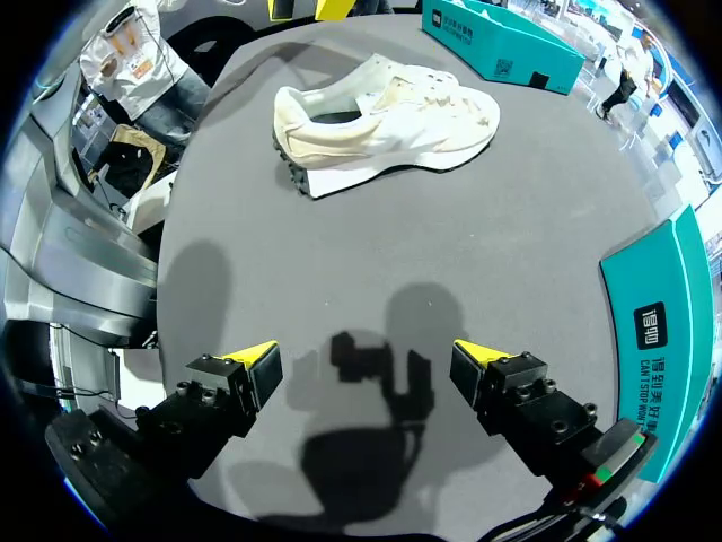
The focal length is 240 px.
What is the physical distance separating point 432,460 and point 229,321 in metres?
0.258

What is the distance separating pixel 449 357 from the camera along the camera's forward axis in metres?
0.202

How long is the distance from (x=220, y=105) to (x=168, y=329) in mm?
461

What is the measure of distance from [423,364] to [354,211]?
0.562ft

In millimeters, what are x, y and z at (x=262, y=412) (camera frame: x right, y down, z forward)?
(-107, 157, 193)

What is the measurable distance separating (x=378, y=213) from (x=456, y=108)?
0.508 ft

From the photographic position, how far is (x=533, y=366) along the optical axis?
0.061m

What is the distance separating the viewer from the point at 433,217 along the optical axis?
0.815 ft

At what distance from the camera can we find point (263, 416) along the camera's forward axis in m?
0.191

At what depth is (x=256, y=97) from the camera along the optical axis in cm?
36.1

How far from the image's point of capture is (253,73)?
1.347 feet

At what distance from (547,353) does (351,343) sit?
0.213 metres

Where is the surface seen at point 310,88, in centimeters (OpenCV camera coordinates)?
(-10.2, -31.4, 35.0)

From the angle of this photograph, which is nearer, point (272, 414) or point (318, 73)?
point (272, 414)

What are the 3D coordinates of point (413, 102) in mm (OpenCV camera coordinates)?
(45, -151, 190)

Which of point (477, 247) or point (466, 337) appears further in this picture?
point (477, 247)

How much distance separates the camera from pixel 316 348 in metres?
0.213

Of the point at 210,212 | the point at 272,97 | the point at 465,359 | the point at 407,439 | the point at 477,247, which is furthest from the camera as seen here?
the point at 272,97

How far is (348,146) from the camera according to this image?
210 mm

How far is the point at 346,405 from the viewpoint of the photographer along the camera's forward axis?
19.4 cm

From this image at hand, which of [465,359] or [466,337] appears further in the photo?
[466,337]

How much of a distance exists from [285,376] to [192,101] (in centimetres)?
121.2

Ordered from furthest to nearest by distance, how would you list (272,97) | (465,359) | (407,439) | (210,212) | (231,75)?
(231,75), (272,97), (210,212), (407,439), (465,359)
